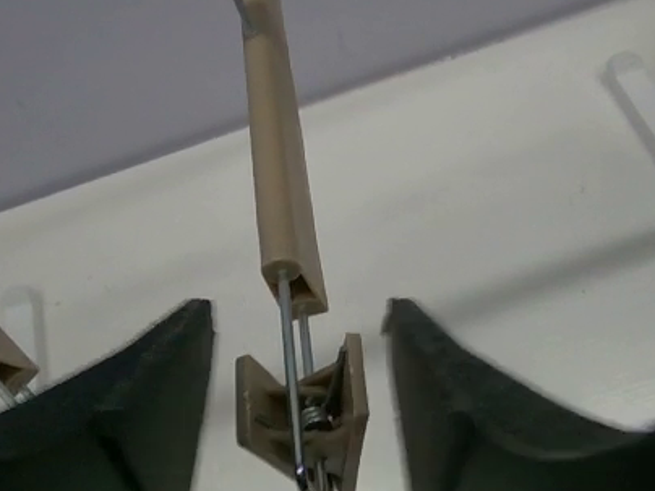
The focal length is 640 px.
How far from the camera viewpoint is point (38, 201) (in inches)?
27.37

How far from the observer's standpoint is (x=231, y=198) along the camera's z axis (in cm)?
65.0

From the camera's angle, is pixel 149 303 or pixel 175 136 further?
pixel 175 136

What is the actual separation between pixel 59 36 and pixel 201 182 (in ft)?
0.653

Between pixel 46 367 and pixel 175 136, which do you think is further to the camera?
pixel 175 136

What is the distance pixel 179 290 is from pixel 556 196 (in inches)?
14.46

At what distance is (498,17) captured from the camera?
649 millimetres

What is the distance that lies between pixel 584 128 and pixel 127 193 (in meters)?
0.470

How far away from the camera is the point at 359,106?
2.202 feet

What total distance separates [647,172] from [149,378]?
1.924ft

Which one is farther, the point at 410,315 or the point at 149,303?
the point at 149,303

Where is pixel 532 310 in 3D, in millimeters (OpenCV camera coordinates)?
(176, 56, 544)

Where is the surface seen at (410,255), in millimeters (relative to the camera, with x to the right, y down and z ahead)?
(77, 9, 586)

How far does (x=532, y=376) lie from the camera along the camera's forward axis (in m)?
0.521

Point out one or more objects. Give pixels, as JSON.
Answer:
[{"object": "light-wood hanger", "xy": [284, 148]}]

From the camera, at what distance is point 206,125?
67.6 centimetres

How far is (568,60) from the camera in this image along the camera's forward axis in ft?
2.124

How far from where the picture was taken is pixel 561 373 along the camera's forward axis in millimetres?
518
